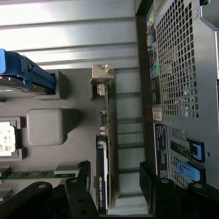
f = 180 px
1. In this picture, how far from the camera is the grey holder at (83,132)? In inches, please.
About 11.0 in
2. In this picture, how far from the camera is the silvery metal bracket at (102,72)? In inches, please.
About 6.2 in
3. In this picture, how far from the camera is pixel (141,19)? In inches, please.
About 10.5 in
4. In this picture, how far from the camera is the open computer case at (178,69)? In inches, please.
About 6.8 in
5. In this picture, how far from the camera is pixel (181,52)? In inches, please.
About 6.5 in
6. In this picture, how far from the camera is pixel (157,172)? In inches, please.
About 10.7 in
